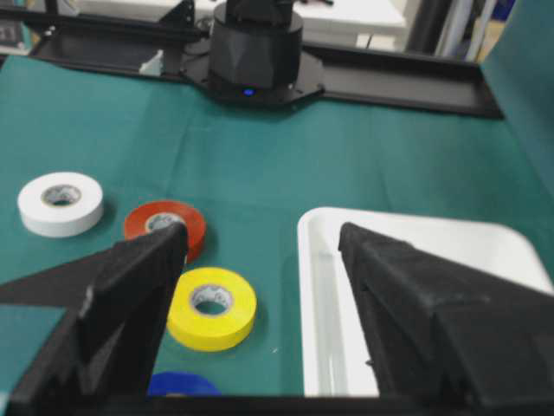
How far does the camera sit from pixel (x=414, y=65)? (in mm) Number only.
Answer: 901
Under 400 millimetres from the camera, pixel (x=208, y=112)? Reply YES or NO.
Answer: NO
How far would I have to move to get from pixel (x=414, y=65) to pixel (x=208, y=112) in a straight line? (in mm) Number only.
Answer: 373
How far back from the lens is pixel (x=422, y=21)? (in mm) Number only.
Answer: 2159
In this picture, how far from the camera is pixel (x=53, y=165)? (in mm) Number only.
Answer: 595
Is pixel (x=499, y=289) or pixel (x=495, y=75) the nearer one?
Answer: pixel (x=499, y=289)
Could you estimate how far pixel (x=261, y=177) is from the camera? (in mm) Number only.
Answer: 627
